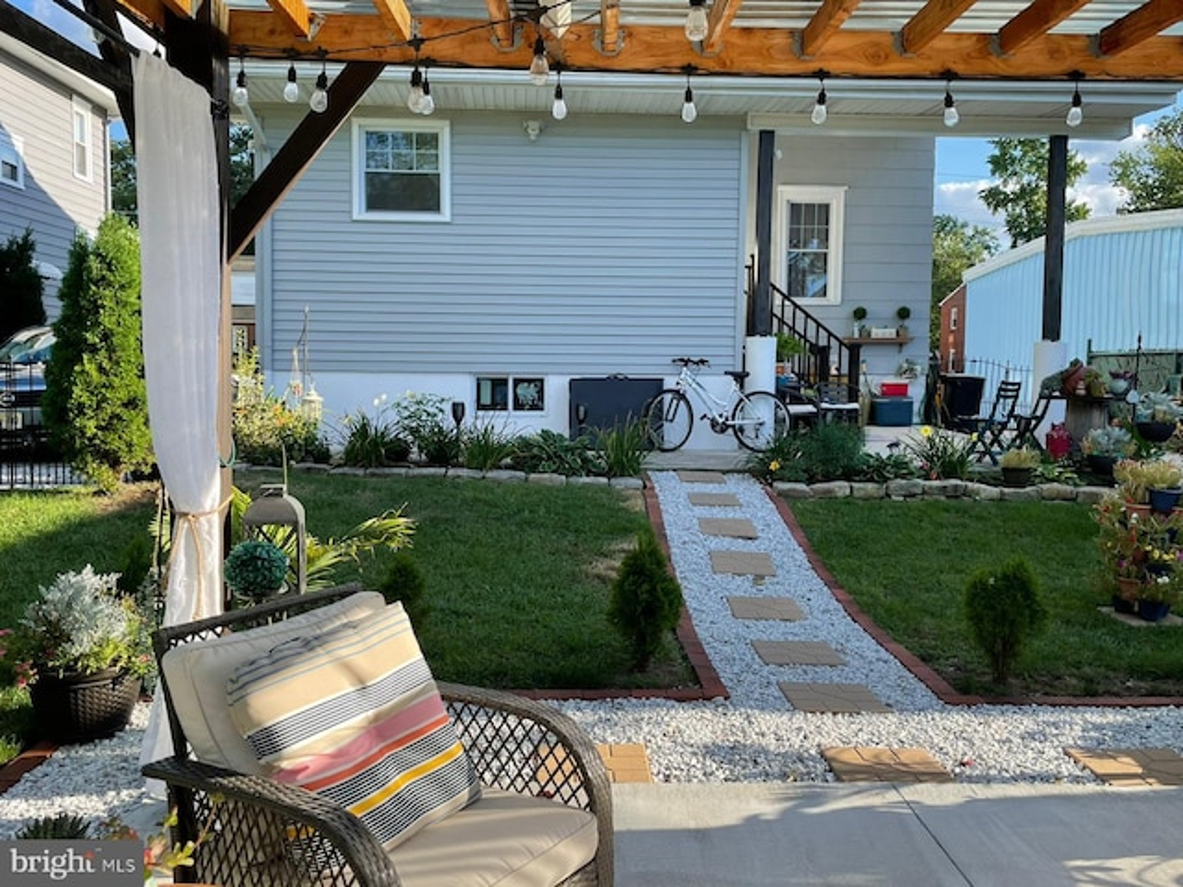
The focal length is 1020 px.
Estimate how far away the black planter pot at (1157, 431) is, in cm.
914.8
